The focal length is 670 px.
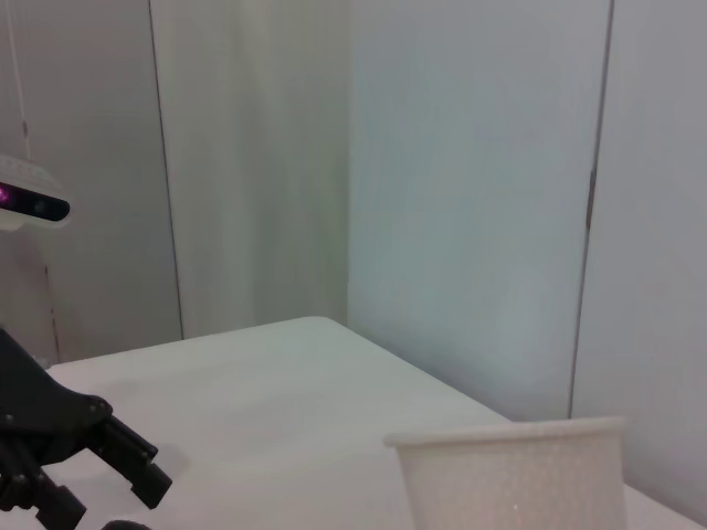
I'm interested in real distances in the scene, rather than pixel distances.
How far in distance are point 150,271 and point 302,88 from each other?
0.915m

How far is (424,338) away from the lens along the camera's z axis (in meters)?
0.757

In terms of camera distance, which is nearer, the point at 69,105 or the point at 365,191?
the point at 365,191

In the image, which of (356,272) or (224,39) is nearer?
(356,272)

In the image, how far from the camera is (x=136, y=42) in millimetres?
1787

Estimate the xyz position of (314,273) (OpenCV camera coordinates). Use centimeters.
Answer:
(-8.9, 1.2, 128.8)

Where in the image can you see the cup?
[519, 474]

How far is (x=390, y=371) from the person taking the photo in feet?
2.376

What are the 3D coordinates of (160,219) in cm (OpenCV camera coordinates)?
(-56.7, -13.7, 190.5)

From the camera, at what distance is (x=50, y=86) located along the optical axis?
1753 mm

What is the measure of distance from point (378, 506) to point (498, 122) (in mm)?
357

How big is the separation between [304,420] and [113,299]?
4.843 ft

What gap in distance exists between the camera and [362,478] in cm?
52.6

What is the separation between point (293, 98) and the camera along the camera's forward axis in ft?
4.196

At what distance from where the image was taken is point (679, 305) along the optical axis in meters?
0.496

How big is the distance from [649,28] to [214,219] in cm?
132.3

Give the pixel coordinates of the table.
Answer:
(286, 409)

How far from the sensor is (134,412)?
0.633 m

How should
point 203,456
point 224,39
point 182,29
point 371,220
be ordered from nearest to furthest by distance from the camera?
point 203,456
point 371,220
point 224,39
point 182,29
